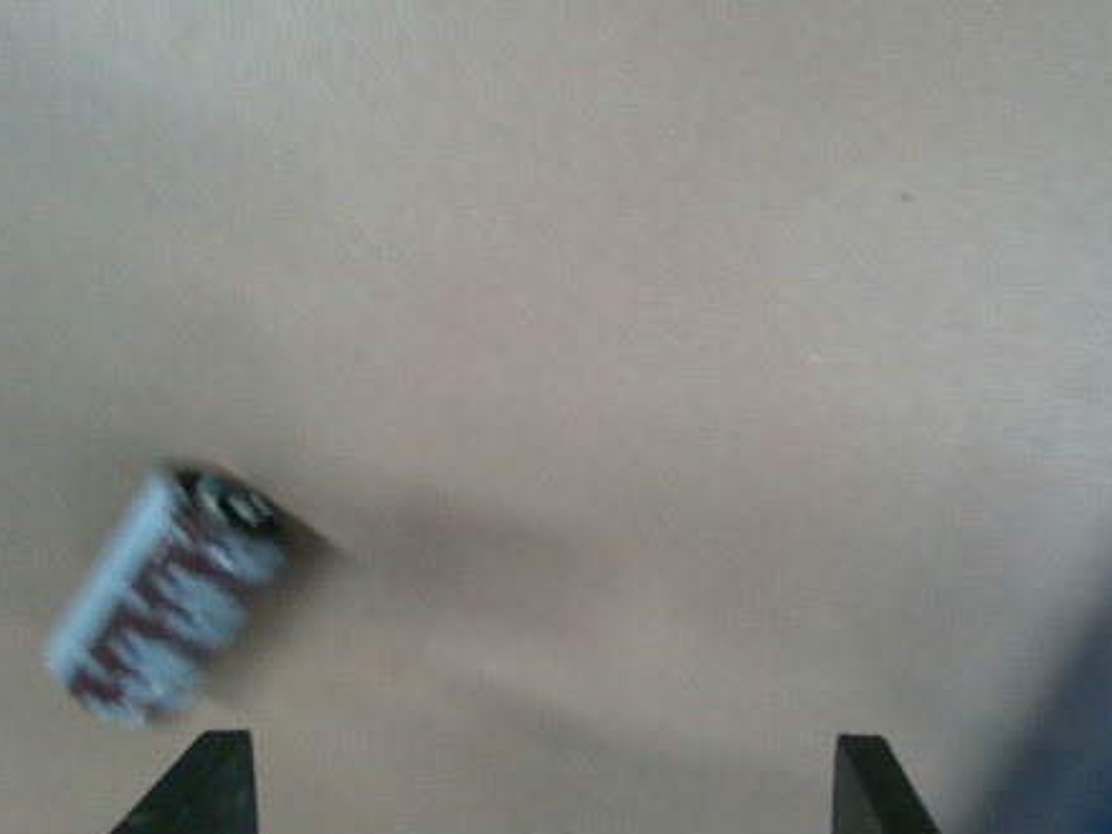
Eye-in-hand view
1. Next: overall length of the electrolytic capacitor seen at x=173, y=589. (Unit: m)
0.054 m
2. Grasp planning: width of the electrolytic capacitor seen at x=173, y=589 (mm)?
30 mm
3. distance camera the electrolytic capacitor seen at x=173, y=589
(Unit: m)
0.192 m
